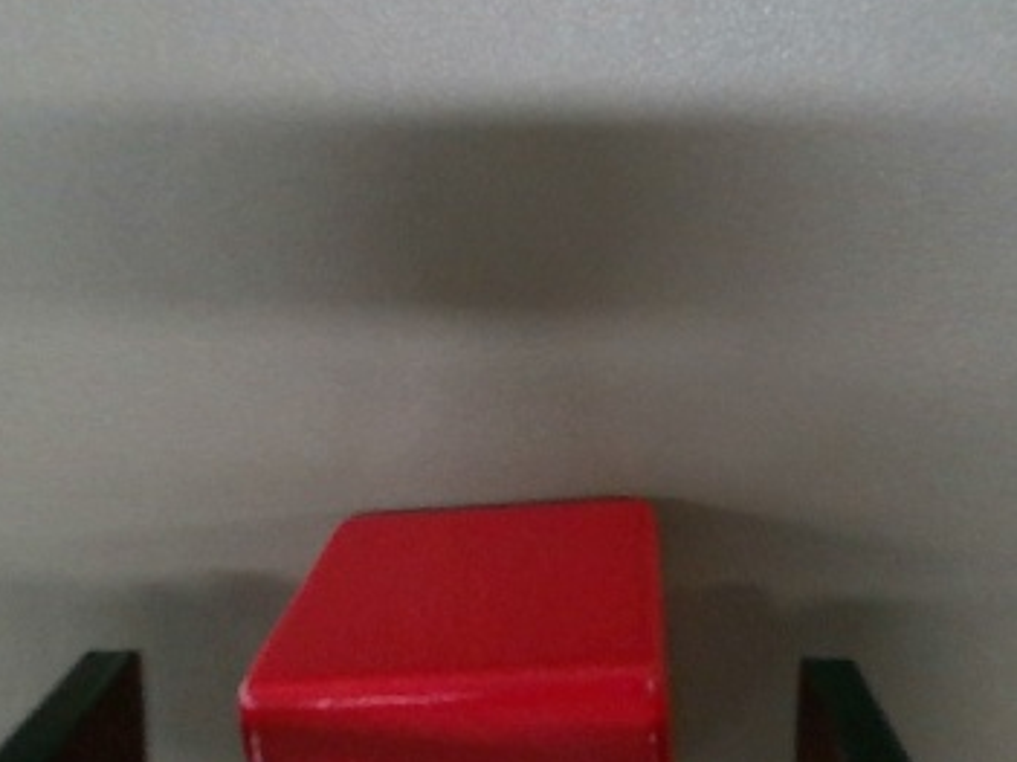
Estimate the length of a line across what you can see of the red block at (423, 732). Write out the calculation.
True span ≈ 4.6 cm
Endpoints: (248, 743), (665, 718)
Apparent span = √((665 − 248)² + (743 − 718)²) = 418 px
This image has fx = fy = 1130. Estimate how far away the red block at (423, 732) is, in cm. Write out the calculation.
Depth = focal length × true span / apparent span = 1130 × 4.6 / 418 = 12.4 cm
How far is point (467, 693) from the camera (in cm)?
12.2
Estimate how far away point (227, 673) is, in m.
0.170
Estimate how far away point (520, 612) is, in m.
0.135
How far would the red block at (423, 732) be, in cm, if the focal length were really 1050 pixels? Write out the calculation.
Depth = focal length × true span / apparent span = 1050 × 4.6 / 418 = 11.6 cm
